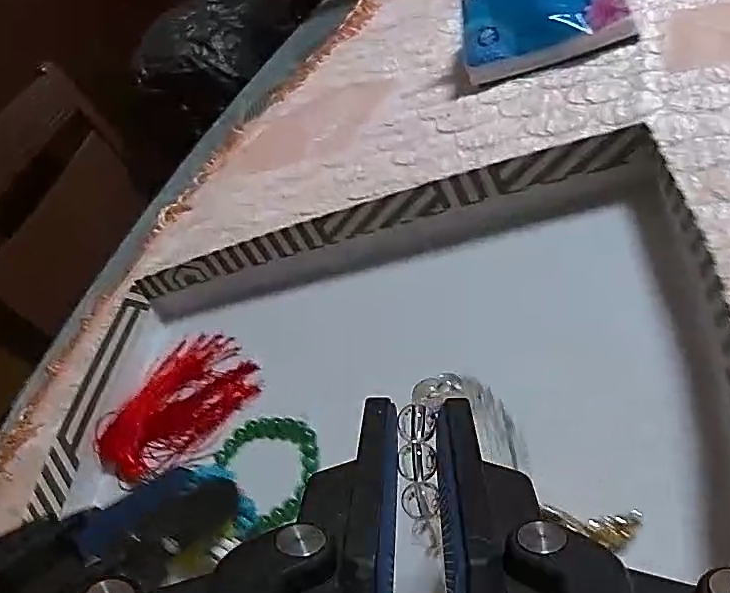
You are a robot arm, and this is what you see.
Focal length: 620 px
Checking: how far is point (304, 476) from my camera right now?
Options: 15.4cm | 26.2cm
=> 26.2cm
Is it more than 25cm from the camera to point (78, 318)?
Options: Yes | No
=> Yes
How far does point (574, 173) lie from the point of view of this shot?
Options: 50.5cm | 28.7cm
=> 28.7cm
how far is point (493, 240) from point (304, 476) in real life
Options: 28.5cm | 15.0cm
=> 15.0cm
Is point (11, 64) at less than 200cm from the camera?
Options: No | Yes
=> Yes
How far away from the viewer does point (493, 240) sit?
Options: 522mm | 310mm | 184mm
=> 310mm
